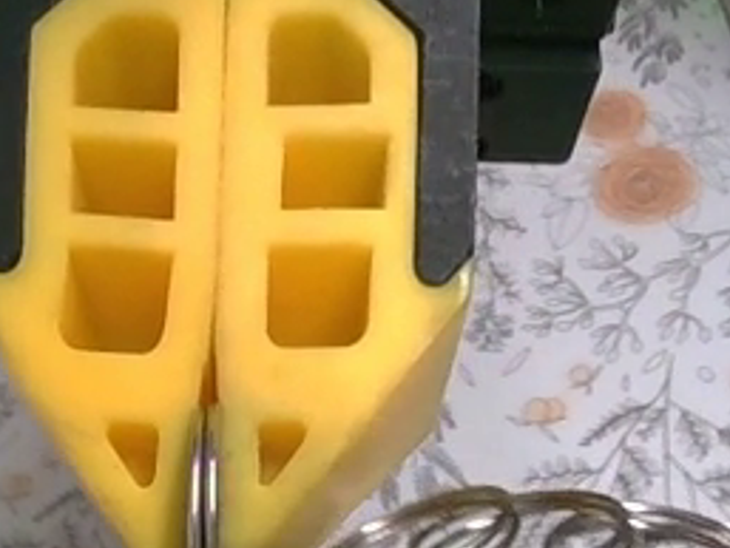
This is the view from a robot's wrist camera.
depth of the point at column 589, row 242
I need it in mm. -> 428 millimeters
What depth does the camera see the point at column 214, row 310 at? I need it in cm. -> 10.8 centimeters
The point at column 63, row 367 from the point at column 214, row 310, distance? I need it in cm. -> 1.5 centimeters
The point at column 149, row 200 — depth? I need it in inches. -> 4.5 inches
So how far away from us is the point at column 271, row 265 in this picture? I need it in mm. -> 110 millimeters
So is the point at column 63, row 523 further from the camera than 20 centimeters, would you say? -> Yep
